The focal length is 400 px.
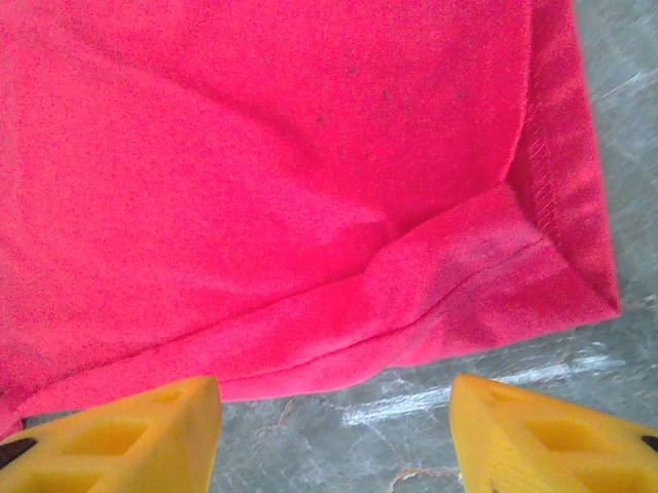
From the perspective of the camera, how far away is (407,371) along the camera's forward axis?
0.552ft

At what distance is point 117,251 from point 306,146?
0.455 ft

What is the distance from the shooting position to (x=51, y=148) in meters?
0.249

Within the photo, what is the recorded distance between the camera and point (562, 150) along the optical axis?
130mm

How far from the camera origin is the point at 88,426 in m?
0.069

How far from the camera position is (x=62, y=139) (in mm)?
243

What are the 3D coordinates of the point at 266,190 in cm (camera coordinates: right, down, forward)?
(-3.0, -2.4, 18.1)

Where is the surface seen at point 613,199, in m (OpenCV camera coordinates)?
(0.089, -0.014, 0.127)

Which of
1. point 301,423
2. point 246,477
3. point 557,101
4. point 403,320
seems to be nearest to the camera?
point 557,101

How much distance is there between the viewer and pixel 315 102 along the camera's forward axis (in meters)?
0.165

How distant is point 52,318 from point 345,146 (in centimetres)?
25.5

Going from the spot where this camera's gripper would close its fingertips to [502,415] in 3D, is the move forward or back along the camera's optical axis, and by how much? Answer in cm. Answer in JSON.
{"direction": "back", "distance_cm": 2.3}

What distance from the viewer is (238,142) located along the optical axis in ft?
0.604

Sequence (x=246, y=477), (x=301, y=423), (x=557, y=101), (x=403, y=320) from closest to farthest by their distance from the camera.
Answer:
(x=557, y=101), (x=403, y=320), (x=301, y=423), (x=246, y=477)

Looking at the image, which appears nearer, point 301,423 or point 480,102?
point 480,102

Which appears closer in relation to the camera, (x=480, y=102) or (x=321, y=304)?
(x=480, y=102)

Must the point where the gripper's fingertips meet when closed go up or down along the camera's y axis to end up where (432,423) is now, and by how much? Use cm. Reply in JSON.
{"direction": "down", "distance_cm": 4.0}

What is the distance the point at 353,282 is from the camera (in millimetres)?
169

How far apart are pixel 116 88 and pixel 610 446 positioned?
0.813 ft

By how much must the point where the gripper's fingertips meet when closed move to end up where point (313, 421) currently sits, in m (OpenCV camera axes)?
(-0.010, 0.052, 0.102)

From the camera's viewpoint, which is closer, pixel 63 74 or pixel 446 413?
pixel 446 413

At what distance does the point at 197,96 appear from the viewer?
0.190m

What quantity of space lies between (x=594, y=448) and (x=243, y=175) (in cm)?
16.1

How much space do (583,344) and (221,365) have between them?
16.2 cm

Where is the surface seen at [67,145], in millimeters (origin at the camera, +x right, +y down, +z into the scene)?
(-161, -59, 241)

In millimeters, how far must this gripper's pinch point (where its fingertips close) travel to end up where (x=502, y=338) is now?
80

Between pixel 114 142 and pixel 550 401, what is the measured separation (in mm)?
234
